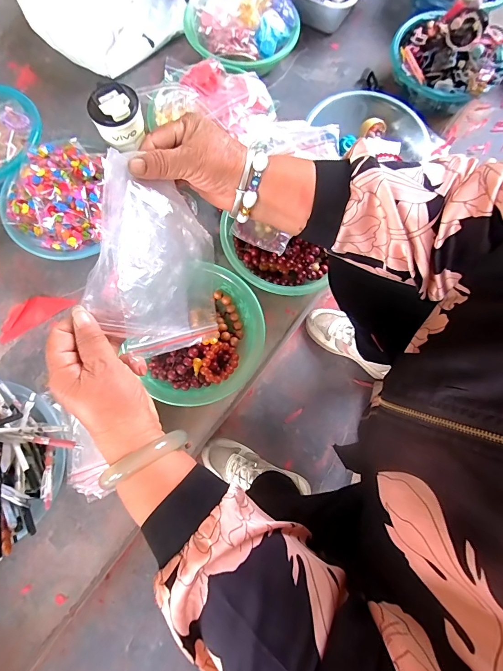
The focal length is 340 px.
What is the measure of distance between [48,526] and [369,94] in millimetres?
982

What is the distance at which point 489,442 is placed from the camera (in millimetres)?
200

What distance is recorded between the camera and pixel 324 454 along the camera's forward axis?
0.75 meters

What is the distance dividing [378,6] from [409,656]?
3.971 feet

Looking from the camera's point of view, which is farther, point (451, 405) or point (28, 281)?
point (28, 281)

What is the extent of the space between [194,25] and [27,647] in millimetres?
1183

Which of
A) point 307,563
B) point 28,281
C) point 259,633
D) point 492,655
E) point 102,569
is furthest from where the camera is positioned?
point 28,281

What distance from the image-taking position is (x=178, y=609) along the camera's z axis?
0.21 metres

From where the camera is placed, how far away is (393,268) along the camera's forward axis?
34.5 cm

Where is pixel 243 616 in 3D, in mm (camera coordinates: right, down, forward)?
(-6, 186, 218)

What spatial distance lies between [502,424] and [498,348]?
4.4cm

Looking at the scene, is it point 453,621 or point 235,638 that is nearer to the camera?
point 453,621

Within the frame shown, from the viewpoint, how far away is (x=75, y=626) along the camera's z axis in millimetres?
646

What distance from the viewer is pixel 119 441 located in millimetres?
245

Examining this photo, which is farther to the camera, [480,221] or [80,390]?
[480,221]

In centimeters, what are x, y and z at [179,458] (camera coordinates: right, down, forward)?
(-5.8, 9.8, 26.1)

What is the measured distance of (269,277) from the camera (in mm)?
613

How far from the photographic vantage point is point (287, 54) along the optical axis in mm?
754

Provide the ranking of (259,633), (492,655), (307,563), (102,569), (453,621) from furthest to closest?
(102,569) > (307,563) > (259,633) > (453,621) > (492,655)

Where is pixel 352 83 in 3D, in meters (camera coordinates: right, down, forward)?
(0.226, -0.573, 0.801)

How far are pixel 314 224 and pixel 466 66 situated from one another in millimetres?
630

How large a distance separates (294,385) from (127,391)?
578 millimetres

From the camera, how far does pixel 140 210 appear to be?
0.961ft
